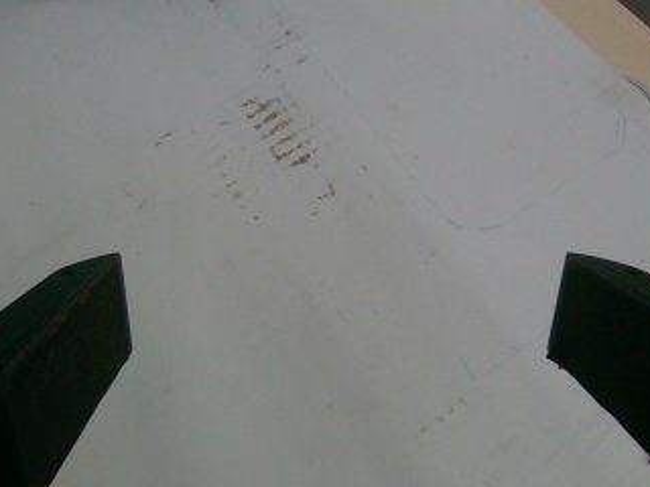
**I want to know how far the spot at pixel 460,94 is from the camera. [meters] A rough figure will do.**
0.36 meters.

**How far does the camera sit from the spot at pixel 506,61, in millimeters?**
373 millimeters.

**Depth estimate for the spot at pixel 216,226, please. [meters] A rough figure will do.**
0.30 meters.

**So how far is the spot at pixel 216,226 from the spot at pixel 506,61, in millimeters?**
273 millimeters.

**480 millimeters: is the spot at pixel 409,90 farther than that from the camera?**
Nope.

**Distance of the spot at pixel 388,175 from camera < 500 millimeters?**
Yep.

